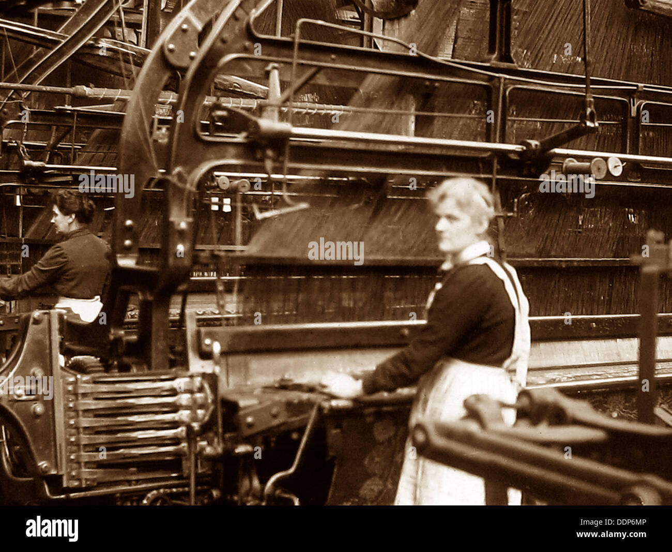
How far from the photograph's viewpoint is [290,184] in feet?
11.0

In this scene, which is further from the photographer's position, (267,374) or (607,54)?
(607,54)

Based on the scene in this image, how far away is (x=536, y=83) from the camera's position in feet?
11.6

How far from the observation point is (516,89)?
360 cm

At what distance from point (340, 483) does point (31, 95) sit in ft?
14.5

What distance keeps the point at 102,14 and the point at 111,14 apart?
2.3 inches

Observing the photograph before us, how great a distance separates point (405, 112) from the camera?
10.8ft

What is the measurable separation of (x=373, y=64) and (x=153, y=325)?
1307 mm

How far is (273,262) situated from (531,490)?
1493mm

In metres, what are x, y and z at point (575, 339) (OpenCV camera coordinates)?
(1.12, 0.30, 3.76)

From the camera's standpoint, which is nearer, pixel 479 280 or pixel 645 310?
pixel 645 310

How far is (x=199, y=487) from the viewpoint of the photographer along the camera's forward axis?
290cm

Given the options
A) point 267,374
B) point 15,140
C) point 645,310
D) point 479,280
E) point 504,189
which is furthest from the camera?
point 15,140

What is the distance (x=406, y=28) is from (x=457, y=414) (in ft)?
6.03

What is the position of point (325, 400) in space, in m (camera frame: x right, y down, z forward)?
(-0.03, 0.42, 2.70)

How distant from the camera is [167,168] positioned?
111 inches

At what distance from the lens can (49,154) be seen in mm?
5633

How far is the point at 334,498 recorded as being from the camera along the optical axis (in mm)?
3000

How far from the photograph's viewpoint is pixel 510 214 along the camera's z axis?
346 centimetres

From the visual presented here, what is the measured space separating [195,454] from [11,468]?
2.61 ft

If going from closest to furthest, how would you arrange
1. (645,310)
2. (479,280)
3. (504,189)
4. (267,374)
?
(645,310), (479,280), (267,374), (504,189)

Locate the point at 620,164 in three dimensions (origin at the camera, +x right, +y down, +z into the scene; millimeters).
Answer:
(1133, -446, 3207)
